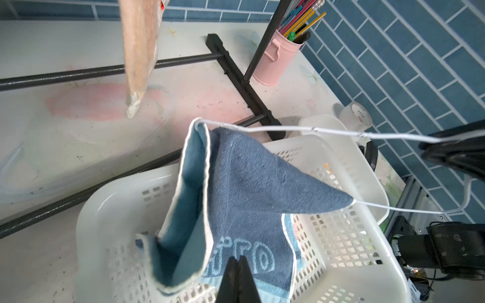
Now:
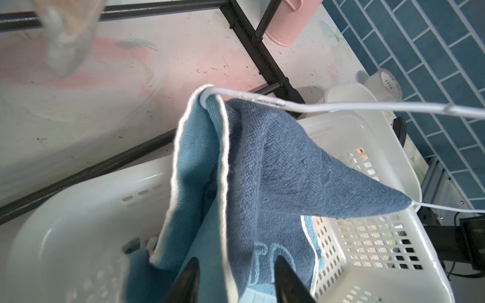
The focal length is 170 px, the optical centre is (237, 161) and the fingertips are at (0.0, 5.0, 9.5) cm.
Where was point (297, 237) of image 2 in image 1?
[278, 238]
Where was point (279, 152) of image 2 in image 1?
[247, 159]
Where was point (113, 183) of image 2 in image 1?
[137, 180]
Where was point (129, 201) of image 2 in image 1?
[146, 195]
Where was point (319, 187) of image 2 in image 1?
[278, 185]
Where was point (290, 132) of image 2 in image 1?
[253, 147]
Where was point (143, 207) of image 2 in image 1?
[154, 201]
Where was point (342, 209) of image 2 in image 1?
[300, 204]
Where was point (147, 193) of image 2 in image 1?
[159, 189]
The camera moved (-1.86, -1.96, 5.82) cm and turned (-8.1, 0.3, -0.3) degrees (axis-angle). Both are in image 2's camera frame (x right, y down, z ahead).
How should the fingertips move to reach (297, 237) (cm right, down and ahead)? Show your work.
In image 1: (278, 238)
Lens distortion: small
Corrected for the turn = (278, 238) rotated by (8.1, -0.3, 0.3) degrees = (275, 211)
Disparity in y = 211 - 237 = -26 px
Pixels from centre = 211 - 161 = 50 px
Depth = (focal length × move down - pixels from centre × move ahead) / disparity = (170 × (-1.96) - 50 × 5.82) / (-26) = (-333.2 - 291) / (-26) = -624.2 / (-26) = 24.0 cm
Right of the camera ≈ 8.6 cm
Down from the camera ≈ 10.0 cm
Offset = (right, down, depth) - fingertips = (8.6, 10.0, 24.0) - (0.0, 5.0, 9.5) = (8.6, 5.0, 14.5) cm
Would the fingertips close on that exact spot? no
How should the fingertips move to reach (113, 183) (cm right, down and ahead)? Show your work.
In image 1: (137, 180)
Lens distortion: small
Corrected for the turn = (137, 180) rotated by (8.1, -0.3, 0.3) degrees = (136, 155)
Disparity in y = 155 - 183 = -28 px
Pixels from centre = 155 - 161 = -6 px
Depth = (focal length × move down - pixels from centre × move ahead) / disparity = (170 × (-1.96) - (-6) × 5.82) / (-28) = (-333.2 - (-34.92)) / (-28) = -298.28 / (-28) = 10.7 cm
Right of the camera ≈ -7.8 cm
Down from the camera ≈ 1.2 cm
Offset = (right, down, depth) - fingertips = (-7.8, 1.2, 10.7) - (0.0, 5.0, 9.5) = (-7.8, -3.8, 1.2) cm
Would the fingertips close on that exact spot? no
